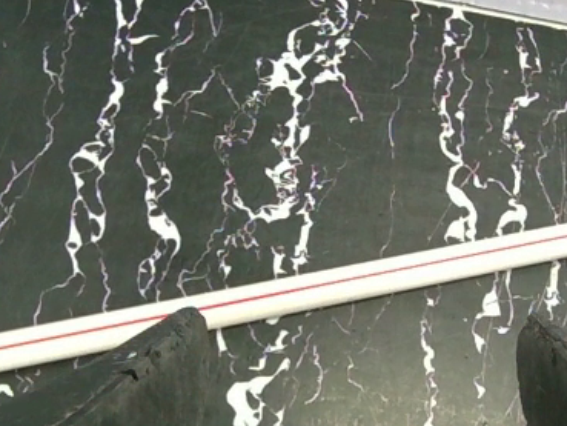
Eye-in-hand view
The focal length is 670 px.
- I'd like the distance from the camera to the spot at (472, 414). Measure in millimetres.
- 442 millimetres
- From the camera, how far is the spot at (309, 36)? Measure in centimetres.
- 54.8 centimetres
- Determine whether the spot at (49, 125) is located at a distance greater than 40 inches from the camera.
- no
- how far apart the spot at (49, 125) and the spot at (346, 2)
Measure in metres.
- 0.254 metres
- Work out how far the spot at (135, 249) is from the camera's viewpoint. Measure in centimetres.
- 48.7 centimetres
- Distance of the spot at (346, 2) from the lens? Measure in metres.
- 0.560 metres
